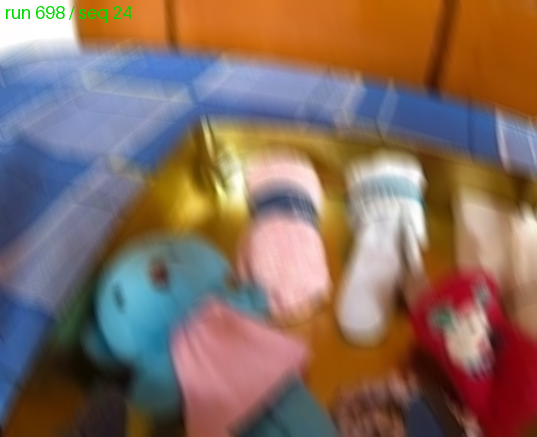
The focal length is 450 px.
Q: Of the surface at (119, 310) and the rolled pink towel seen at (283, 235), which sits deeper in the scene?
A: The rolled pink towel seen at (283, 235)
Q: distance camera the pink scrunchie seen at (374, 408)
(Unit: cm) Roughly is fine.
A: 19 cm
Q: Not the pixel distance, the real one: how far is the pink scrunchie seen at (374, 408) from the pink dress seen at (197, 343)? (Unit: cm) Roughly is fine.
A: 9 cm
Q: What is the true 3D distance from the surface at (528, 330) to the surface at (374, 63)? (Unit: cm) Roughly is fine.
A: 43 cm
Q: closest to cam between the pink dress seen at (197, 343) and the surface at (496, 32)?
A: The pink dress seen at (197, 343)
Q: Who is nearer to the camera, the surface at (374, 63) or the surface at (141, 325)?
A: The surface at (141, 325)
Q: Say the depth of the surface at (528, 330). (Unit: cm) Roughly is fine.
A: 21 cm
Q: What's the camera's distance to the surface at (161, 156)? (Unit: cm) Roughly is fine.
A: 39 cm
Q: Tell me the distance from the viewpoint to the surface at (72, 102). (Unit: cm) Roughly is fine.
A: 48 cm
